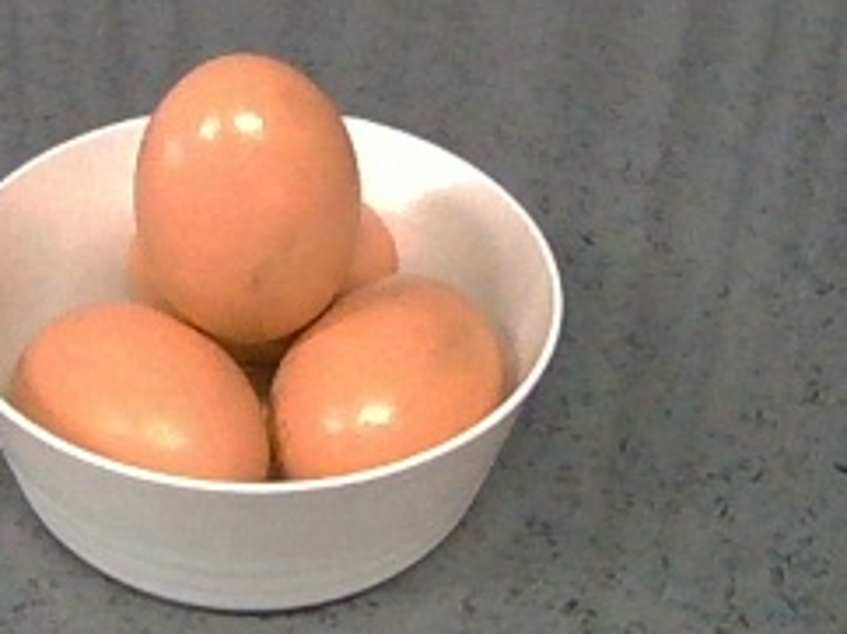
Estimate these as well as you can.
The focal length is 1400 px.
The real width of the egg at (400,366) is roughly 4.5 centimetres.
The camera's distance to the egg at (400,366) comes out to 25.0 centimetres.
